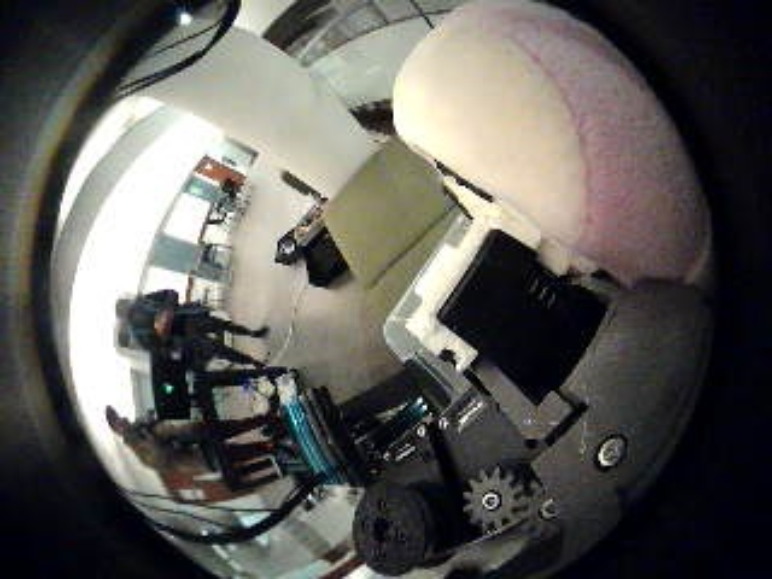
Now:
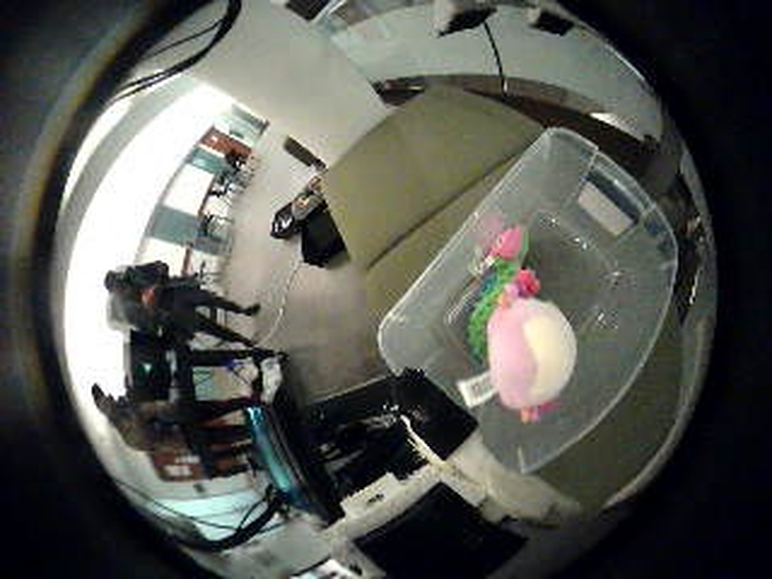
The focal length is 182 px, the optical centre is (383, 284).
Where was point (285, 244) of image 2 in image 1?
[289, 269]
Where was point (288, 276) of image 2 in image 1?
[294, 298]
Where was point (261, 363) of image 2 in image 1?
[276, 379]
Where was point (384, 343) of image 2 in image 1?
[391, 339]
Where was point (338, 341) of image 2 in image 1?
[348, 354]
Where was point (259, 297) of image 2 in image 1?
[267, 320]
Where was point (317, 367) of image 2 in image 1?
[330, 381]
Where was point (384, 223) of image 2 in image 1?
[382, 248]
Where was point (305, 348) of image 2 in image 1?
[316, 365]
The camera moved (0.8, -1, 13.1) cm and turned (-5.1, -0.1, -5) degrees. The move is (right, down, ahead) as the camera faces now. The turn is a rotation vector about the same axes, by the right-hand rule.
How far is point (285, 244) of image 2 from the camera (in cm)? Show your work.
Match in image 1: (289, 269)
Lens distortion: too large to triangulate
Depth ≈ 173.7 cm
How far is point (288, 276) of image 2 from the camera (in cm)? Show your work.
Match in image 1: (294, 298)
Lens distortion: small
Corrected for the turn = (294, 298) rotated by (5.1, 0.1, 5) degrees = (294, 274)
Shift in x = 294 − 288 = 6 px, too small to triangulate
Depth ≈ 158.9 cm
